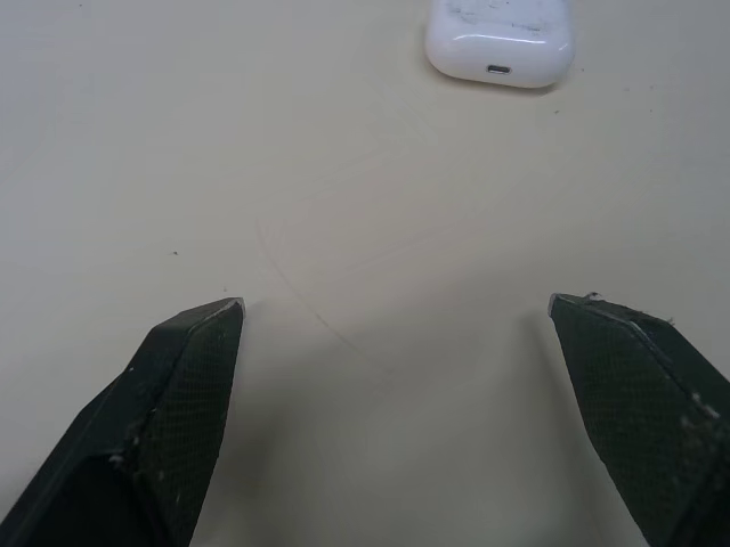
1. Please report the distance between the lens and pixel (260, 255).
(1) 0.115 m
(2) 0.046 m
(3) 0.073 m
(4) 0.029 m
(1) 0.115 m
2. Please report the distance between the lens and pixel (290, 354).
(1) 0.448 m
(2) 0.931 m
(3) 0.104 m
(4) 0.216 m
(3) 0.104 m
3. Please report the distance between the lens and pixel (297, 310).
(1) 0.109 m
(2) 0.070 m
(1) 0.109 m
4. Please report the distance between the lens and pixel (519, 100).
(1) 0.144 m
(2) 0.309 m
(1) 0.144 m
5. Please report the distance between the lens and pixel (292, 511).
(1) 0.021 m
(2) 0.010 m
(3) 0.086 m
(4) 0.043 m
(3) 0.086 m
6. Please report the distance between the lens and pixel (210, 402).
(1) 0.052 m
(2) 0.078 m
(2) 0.078 m
